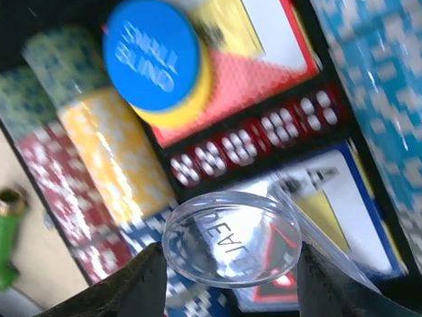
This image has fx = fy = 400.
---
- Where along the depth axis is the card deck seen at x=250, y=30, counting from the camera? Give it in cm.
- 17.0 cm
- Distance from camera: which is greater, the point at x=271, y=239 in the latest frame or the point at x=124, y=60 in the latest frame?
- The point at x=124, y=60 in the latest frame
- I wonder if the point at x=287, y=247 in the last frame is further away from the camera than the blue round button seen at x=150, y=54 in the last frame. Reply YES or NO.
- NO
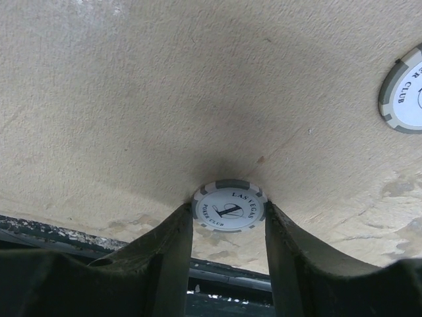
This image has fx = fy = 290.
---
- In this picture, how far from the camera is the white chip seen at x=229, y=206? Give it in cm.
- 14.5 cm
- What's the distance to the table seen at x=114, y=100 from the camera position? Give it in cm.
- 11.0 cm
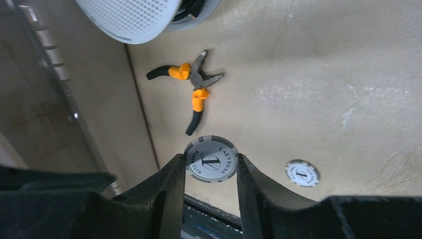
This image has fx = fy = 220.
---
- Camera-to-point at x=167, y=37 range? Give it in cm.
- 27.7 cm
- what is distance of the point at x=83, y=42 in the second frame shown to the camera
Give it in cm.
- 9.6 cm
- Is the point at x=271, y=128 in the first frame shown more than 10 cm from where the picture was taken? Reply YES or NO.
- YES
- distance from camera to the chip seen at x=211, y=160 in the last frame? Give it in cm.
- 14.7 cm
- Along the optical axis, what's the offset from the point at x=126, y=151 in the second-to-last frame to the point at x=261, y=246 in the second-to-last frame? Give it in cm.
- 4.7 cm
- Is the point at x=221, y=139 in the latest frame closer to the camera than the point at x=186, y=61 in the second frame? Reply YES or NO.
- NO
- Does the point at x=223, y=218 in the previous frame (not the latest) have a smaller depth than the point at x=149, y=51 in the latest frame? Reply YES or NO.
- YES
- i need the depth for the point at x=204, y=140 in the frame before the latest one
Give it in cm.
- 12.2 cm
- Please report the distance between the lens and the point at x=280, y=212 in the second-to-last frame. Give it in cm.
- 12.5 cm
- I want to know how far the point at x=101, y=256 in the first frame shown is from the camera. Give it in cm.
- 23.1 cm
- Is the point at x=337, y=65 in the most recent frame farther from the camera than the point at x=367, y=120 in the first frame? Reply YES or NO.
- YES
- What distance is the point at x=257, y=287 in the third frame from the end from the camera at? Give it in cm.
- 19.4 cm
